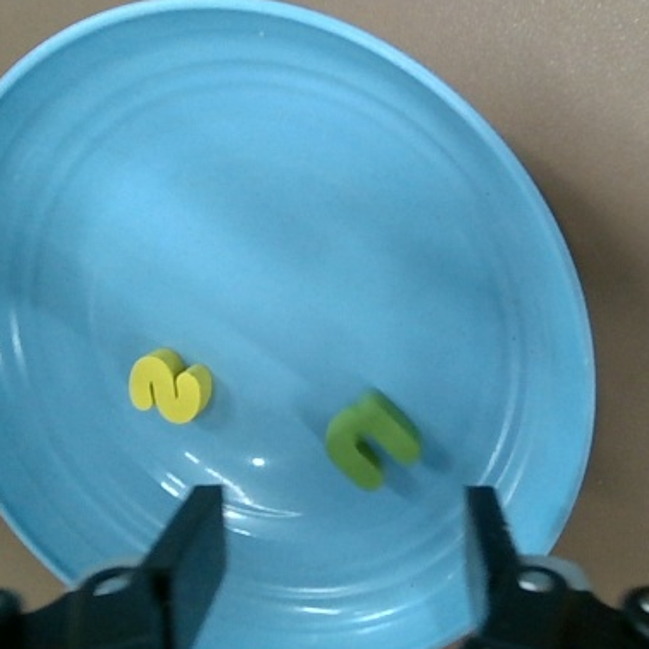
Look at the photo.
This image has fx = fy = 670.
The picture puts the blue plate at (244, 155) at a depth of 18.5 cm.
For the TCP to aim directly at the blue plate, the required in-plane correction is 2.9 cm to the left and 9.1 cm up.
